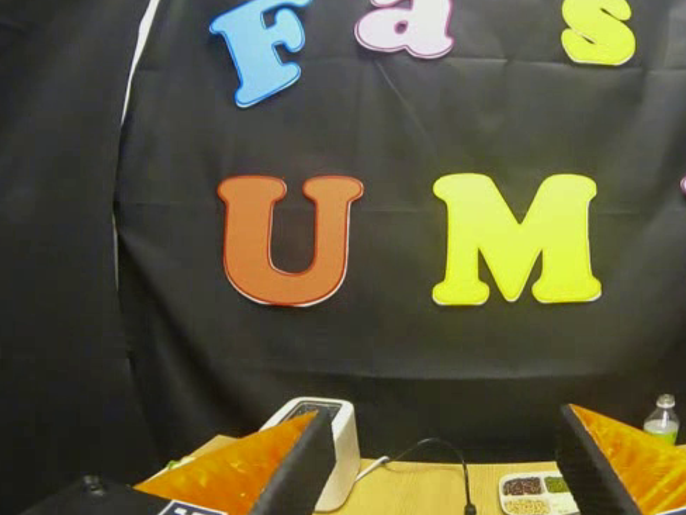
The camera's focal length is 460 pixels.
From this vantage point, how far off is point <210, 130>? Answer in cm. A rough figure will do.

104 cm.

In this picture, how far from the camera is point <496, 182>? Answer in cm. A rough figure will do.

91 cm.

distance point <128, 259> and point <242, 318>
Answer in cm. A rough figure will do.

34 cm.

